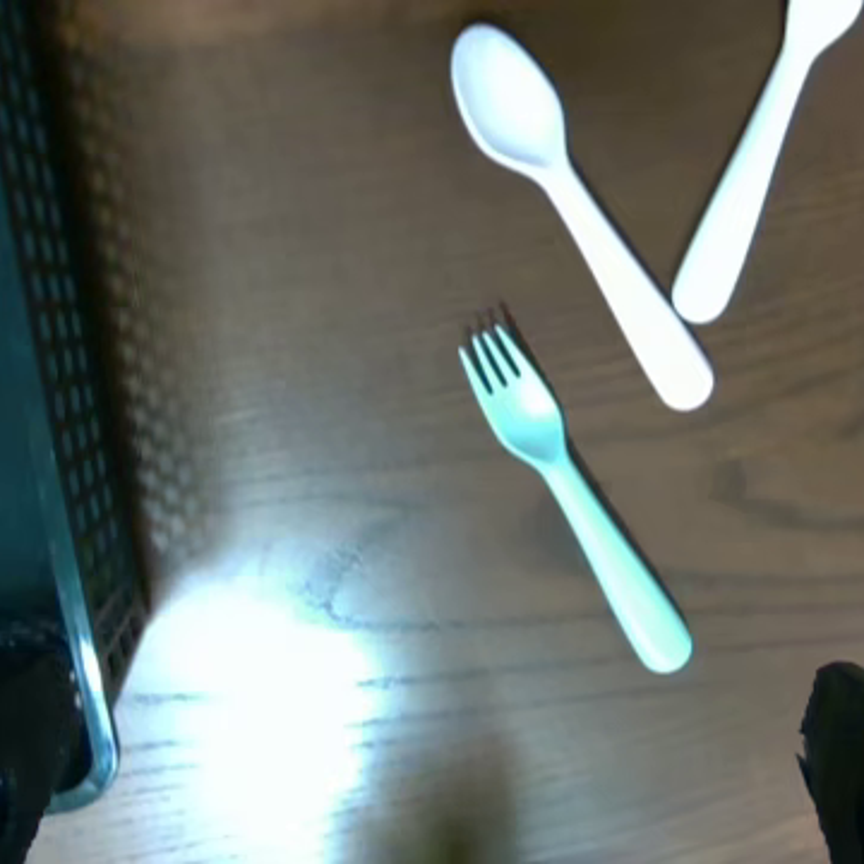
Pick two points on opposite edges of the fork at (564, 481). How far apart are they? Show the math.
Real size ≈ 15.9 cm
Edge pixels: (475, 333), (676, 669)
Apparent size = √((676 - 475)² + (669 - 333)²) = 392 px
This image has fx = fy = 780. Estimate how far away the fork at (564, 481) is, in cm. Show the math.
Depth = focal length × real size / apparent size = 780 × 15.9 / 392 = 31.6 cm
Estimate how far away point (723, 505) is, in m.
0.312
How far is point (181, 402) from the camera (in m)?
0.294
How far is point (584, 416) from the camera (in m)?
0.303
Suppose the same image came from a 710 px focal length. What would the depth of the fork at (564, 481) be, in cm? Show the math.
Depth = focal length × real size / apparent size = 710 × 15.9 / 392 = 28.8 cm
